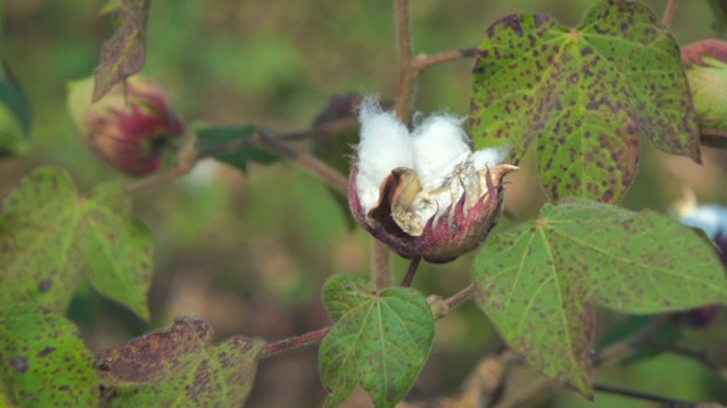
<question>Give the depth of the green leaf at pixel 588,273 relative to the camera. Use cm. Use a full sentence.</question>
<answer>From where the picture was taken, the green leaf at pixel 588,273 is about 44.4 cm away.</answer>
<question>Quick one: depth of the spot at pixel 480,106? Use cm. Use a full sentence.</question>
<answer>The spot at pixel 480,106 appears at a camera distance of 49.1 cm.</answer>
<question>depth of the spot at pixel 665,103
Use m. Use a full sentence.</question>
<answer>From the lens, the spot at pixel 665,103 is about 0.493 m away.</answer>
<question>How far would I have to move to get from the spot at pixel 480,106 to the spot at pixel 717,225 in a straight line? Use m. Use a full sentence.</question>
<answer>The 3D distance between the spot at pixel 480,106 and the spot at pixel 717,225 comes to 0.160 m.</answer>
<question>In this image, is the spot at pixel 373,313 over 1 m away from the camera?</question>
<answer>No</answer>
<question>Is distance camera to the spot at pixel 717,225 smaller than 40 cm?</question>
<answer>No</answer>
